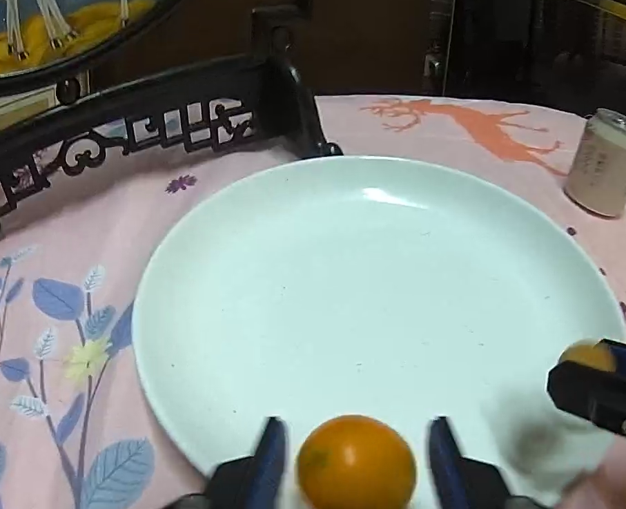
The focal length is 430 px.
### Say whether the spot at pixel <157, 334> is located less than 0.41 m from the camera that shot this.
yes

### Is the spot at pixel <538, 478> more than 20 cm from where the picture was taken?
no

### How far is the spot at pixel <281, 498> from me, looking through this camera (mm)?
approximately 126 mm

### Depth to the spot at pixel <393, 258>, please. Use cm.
approximately 26.0 cm

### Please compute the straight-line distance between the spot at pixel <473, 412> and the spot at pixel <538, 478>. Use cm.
approximately 4.8 cm

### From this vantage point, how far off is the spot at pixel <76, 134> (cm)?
approximately 28.0 cm

